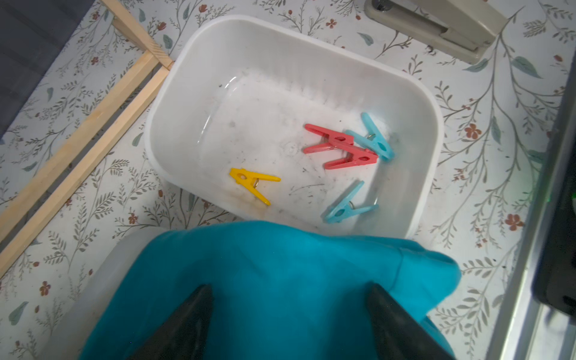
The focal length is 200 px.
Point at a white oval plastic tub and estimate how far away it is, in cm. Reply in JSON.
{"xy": [256, 79], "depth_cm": 25.7}
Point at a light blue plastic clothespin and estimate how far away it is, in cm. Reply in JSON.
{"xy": [343, 210], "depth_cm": 21.5}
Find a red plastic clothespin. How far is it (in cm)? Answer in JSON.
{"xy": [339, 138], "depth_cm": 22.6}
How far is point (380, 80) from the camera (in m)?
0.189
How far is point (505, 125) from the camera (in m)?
0.216
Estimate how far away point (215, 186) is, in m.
0.230
